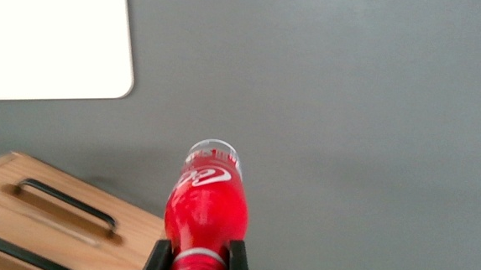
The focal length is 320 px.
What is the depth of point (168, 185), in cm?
63.5
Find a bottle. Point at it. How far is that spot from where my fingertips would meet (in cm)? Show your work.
Where the fingertips would meet: pixel (195, 258), depth ≈ 15.5 cm
Bottle: pixel (206, 205), depth ≈ 16.7 cm
Ahead = object depth - fingertip depth = 16.7 - 15.5 = 1.2 cm
Right of the fingertips ≈ 0.5 cm
Down from the fingertips ≈ -2.3 cm
Straight-line distance = sqrt(ahead^2 + right^2 + down^2) = sqrt(1.2^2 + 0.5^2 + (-2.3)^2) = 2.6 cm
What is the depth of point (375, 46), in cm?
56.8
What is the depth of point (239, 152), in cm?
61.7
